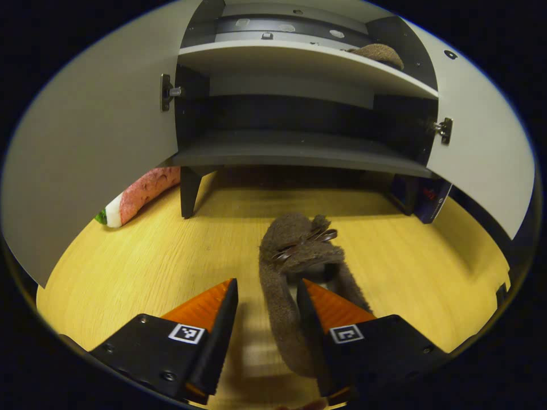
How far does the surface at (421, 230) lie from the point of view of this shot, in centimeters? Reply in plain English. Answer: Estimated at 29.4 centimeters.
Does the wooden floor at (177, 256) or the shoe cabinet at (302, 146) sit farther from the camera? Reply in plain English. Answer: The shoe cabinet lies farther out.
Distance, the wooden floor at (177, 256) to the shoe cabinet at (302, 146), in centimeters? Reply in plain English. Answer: Looks like 29.7 centimeters.
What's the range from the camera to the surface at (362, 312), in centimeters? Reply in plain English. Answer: Depth: 8.6 centimeters.
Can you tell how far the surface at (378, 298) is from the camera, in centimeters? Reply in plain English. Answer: Somewhere near 18.3 centimeters.
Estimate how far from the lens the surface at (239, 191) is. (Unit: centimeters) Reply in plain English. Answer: 39.0 centimeters from the camera.
